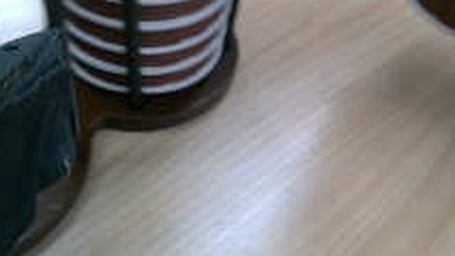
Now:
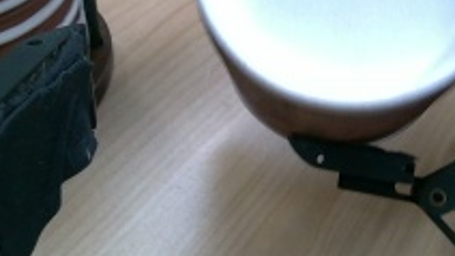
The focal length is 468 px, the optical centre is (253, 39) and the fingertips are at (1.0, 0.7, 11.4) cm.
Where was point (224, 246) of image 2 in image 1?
[334, 252]
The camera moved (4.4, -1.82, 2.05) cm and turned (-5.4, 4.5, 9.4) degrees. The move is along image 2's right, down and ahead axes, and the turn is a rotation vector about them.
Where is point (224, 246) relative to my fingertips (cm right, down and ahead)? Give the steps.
Same point in image 1: (334, 252)
Lens distortion: small
Without the rotation = (334, 252) rotated by (5.4, -4.5, -9.4) degrees = (323, 187)
Parallax in x = 323 − 224 = 99 px
Pixels from centre = 323 − 253 = 70 px
Depth = (focal length × move right − pixels from centre × move ahead) ÷ parallax = (468 × 4.4 − 70 × 2.05) ÷ 99 = (2059.2 − 143.5) ÷ 99 = 1915.7 ÷ 99 = 19.4 cm
Right of the camera = (x − centre x) × depth ÷ focal length = (224 − 253) × 19.4 ÷ 468 = -1.2 cm
Down from the camera = (y − centre y) × depth ÷ focal length = (246 − 39) × 19.4 ÷ 468 = 8.6 cm
Offset = (right, down, depth) − fingertips = (-1.2, 8.6, 19.4) − (1.0, 0.7, 11.4) = (-2.2, 7.9, 8.0) cm
Would the fingertips close on that exact spot? no
